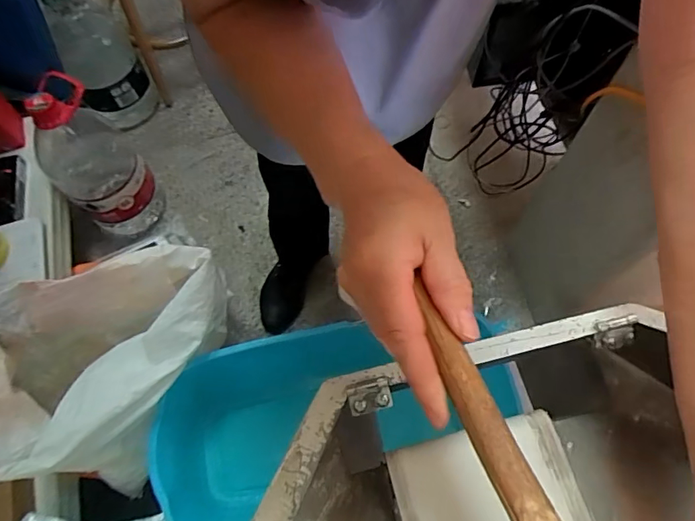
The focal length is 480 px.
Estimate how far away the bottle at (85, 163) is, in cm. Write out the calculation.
Endpoints: (34, 93), (146, 231)
True span ≈ 34.8 cm
Span in pixels = √((146 − 34)² + (231 − 93)²) = 178 px
Depth = focal length × true span / span in pixels = 480 × 34.8 / 178 = 93.8 cm
